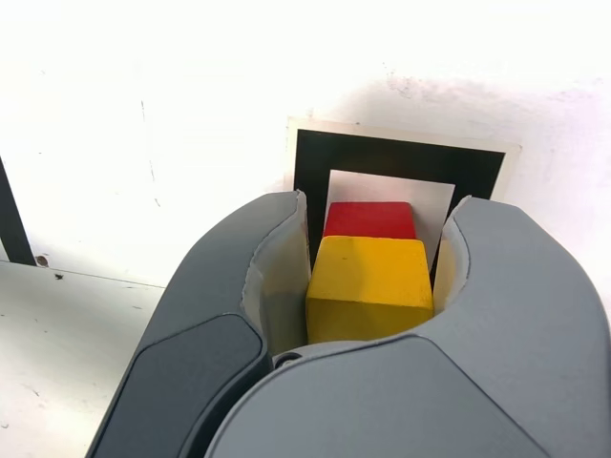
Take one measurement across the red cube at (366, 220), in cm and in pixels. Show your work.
Physical span ≈ 3.9 cm
Endpoints: (326, 220), (412, 220)
Span in the image = 412 − 326 = 86 px
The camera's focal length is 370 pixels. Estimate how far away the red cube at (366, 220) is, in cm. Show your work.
Distance = focal length × physical span / span in the image = 370 × 3.9 / 86 = 16.8 cm
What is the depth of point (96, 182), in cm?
20.8
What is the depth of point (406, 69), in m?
0.16
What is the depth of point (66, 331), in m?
0.27
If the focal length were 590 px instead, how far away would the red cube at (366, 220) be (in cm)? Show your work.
Distance = focal length × physical span / span in the image = 590 × 3.9 / 86 = 26.8 cm
